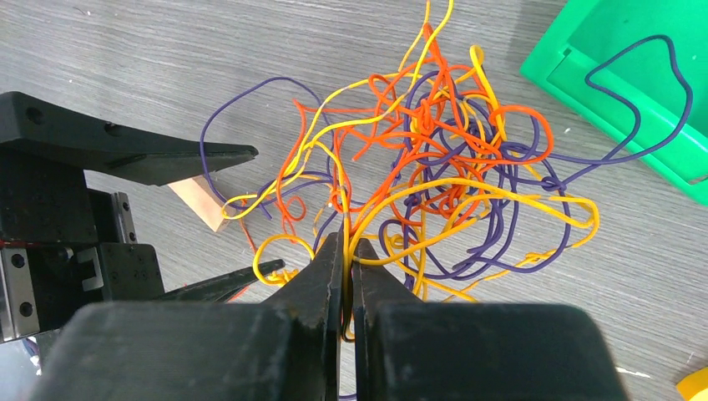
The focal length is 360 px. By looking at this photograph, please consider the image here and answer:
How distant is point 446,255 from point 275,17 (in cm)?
22.5

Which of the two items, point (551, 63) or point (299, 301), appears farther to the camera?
point (551, 63)

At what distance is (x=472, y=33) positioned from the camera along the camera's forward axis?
235mm

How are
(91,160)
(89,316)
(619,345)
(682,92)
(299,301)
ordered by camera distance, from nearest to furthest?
(89,316) → (299,301) → (91,160) → (682,92) → (619,345)

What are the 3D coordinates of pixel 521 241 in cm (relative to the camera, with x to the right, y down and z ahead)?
(11.4, 2.8, 24.8)

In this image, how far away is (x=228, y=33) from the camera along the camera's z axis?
0.30 meters

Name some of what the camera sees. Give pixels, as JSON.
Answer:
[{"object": "cables", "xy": [443, 167]}]

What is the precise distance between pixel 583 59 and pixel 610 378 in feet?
0.65

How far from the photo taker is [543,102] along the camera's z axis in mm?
228

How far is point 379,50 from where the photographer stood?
10.16 inches

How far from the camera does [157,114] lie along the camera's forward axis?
340 mm

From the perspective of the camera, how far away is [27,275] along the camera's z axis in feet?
0.49

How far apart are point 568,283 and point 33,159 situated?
0.31 metres

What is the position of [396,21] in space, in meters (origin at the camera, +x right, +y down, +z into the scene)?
(0.029, -0.126, 0.250)

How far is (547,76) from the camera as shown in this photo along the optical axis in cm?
19.3

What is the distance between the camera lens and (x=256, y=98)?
30.0cm

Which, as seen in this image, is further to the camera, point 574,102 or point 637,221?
point 637,221

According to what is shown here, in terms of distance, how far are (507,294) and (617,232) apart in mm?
80
